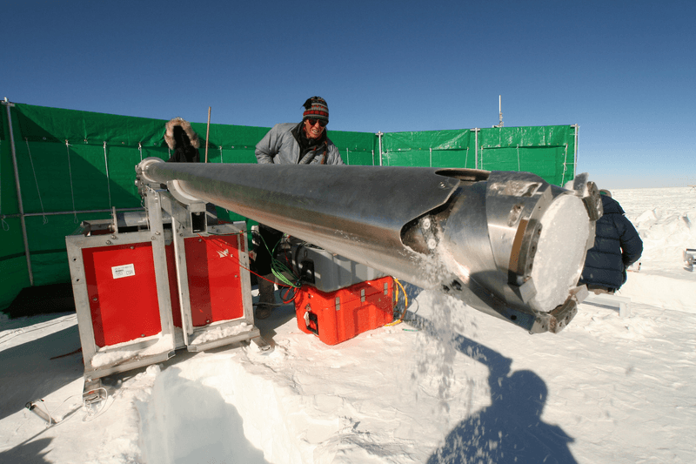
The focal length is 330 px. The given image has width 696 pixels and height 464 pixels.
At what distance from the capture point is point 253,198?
1.00 meters

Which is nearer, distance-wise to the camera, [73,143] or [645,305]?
[645,305]

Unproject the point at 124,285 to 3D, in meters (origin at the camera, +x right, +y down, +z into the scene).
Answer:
(-1.79, 0.43, 2.67)

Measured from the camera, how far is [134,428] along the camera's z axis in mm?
2150

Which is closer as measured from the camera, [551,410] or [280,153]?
[551,410]

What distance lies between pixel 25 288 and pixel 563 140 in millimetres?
10273

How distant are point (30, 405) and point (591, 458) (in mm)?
3628

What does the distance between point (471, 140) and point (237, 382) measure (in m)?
7.14

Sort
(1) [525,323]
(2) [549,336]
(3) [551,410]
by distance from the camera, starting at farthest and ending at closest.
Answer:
(2) [549,336] → (3) [551,410] → (1) [525,323]

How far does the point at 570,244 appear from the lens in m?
0.62

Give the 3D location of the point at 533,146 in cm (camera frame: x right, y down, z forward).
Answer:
(423, -194, 759)

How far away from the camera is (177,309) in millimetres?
2984

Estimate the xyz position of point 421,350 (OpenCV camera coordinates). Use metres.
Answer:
(0.69, 1.10, 3.11)

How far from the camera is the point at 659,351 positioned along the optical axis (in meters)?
2.98

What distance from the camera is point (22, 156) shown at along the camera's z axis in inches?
189

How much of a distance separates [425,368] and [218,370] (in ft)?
5.90

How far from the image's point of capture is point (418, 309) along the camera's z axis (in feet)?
13.5

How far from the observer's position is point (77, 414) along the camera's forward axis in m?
2.29

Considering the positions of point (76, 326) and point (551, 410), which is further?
point (76, 326)

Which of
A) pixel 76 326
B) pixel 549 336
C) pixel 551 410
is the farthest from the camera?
pixel 76 326

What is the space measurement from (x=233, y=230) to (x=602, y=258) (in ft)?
10.7

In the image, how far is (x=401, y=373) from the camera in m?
2.74

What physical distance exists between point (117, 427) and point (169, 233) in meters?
1.40
